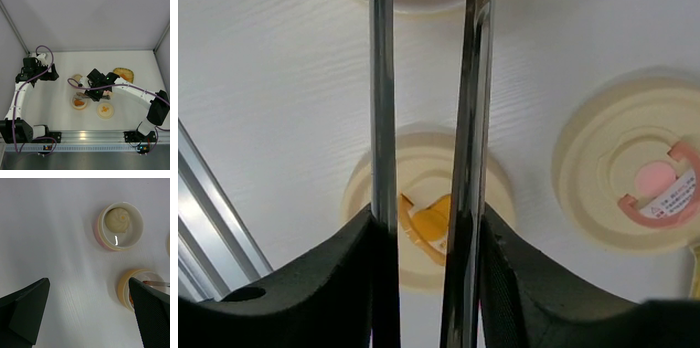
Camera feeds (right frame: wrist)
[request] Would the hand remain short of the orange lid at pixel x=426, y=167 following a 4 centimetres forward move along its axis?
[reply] yes
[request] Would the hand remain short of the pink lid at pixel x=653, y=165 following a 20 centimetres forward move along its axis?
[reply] no
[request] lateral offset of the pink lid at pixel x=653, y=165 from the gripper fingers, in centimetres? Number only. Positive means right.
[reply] 13.3
